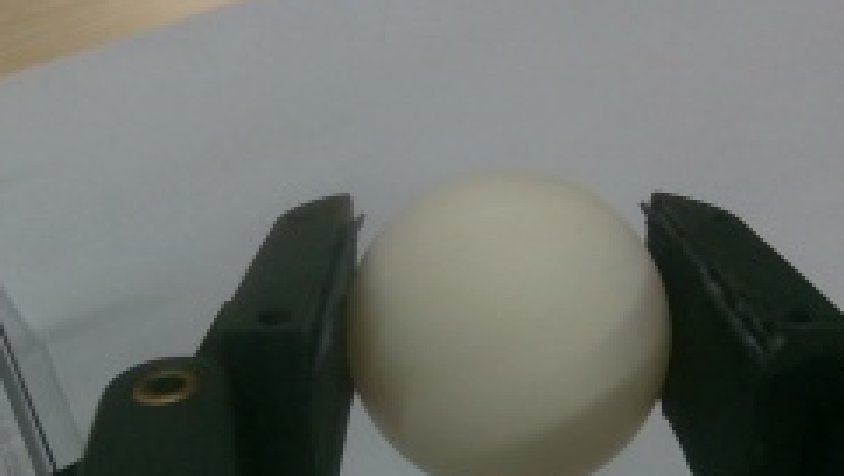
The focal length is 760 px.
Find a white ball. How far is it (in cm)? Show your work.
Pixel: (506, 341)
Edges: (348, 334), (667, 334)
Size in the image = 667 − 348 = 319 px
Actual size ≈ 3.6 cm
Depth = focal length × actual size ÷ size in the image = 760 × 3.6 ÷ 319 = 8.6 cm
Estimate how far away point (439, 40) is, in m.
0.32
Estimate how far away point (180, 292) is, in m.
0.24
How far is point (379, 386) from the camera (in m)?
0.09
